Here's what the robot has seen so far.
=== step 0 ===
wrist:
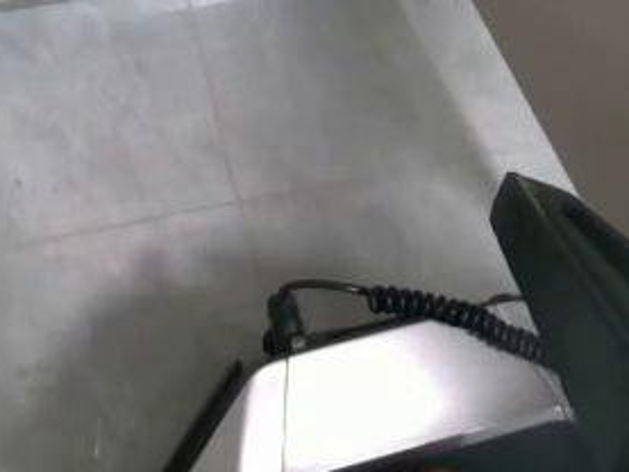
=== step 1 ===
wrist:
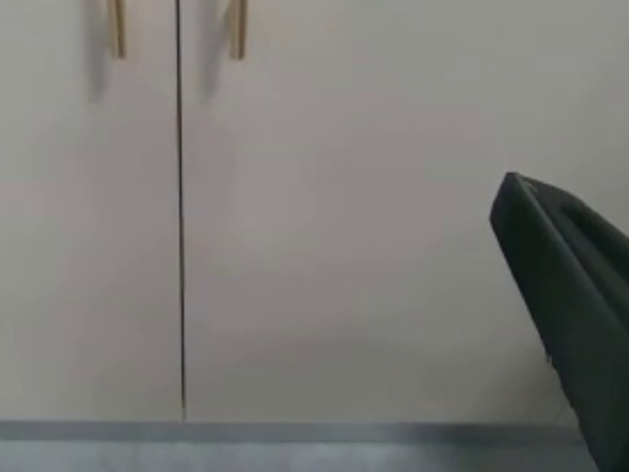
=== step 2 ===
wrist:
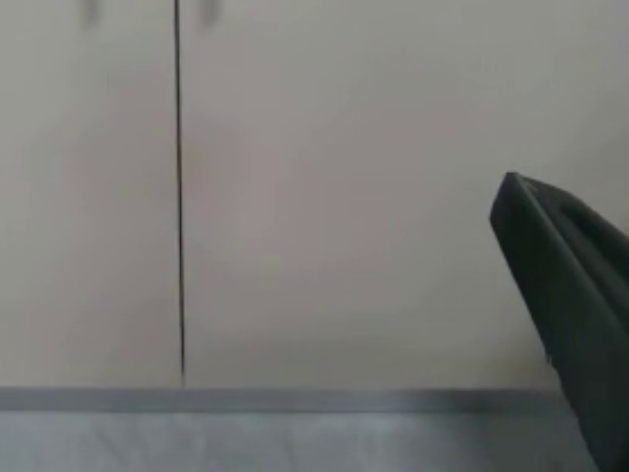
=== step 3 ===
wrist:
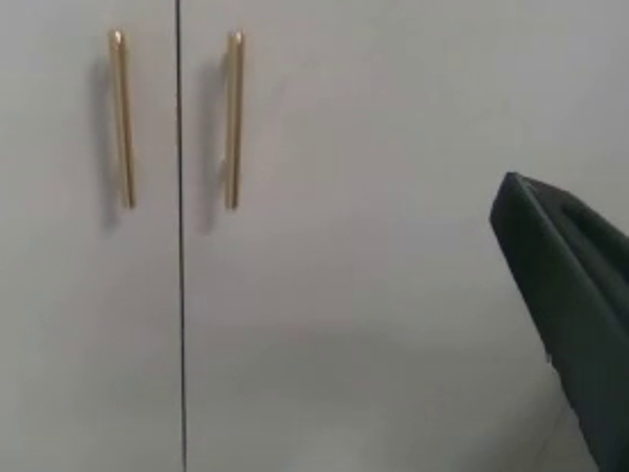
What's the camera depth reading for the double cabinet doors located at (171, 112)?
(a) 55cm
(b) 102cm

(a)

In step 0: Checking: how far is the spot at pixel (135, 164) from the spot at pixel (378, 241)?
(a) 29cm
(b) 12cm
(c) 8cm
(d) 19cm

(a)

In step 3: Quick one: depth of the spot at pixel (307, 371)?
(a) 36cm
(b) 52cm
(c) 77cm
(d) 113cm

(c)

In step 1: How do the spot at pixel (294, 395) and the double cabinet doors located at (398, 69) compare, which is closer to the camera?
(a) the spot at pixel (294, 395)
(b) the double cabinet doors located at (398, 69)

(b)

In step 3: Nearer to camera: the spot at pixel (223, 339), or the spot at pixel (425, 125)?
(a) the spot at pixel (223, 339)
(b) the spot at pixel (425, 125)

(b)

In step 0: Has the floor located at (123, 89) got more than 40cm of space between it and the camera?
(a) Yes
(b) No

(a)

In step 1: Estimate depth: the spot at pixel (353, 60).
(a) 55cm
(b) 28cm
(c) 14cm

(a)

